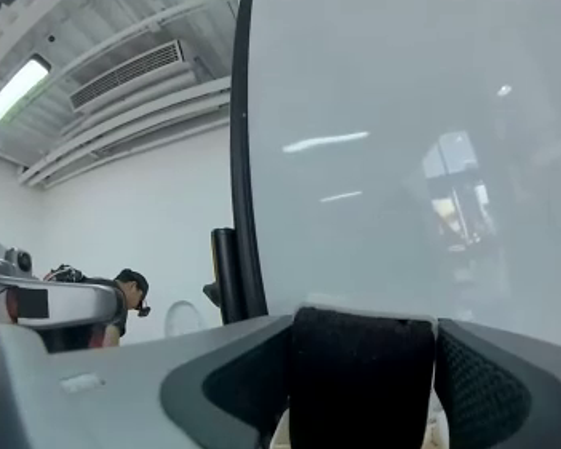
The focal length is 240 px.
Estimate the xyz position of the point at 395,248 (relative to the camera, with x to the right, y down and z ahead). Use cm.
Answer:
(9.6, 2.2, 18.9)

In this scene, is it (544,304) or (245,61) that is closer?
(544,304)

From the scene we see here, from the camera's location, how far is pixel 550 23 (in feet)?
0.479

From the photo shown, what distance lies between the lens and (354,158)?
20.9cm

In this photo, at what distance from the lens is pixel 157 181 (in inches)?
101.31

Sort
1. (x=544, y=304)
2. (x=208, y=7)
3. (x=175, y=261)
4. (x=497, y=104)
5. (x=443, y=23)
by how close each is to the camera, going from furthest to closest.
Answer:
(x=175, y=261)
(x=208, y=7)
(x=443, y=23)
(x=497, y=104)
(x=544, y=304)

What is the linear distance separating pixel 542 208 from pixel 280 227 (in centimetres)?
26.7

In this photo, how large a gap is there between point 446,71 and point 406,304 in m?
0.257

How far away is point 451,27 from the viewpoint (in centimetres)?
19.7

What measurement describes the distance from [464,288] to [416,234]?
0.067 metres

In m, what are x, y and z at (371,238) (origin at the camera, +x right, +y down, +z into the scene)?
(0.076, 0.013, 0.196)

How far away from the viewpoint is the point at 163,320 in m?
2.099

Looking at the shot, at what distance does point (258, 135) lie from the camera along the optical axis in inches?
9.41

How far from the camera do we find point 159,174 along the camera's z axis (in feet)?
8.461

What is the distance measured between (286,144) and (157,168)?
2.766 meters

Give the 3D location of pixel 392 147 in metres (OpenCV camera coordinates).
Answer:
(0.101, -0.073, 0.201)

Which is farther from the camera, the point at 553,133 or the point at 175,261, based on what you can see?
the point at 175,261

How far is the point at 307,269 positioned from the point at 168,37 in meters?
2.351

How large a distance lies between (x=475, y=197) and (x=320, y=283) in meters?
0.165

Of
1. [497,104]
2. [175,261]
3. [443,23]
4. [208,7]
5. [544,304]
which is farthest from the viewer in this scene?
[175,261]

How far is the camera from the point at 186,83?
6.382ft

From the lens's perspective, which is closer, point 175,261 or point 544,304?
point 544,304

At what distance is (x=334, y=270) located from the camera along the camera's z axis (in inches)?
7.95
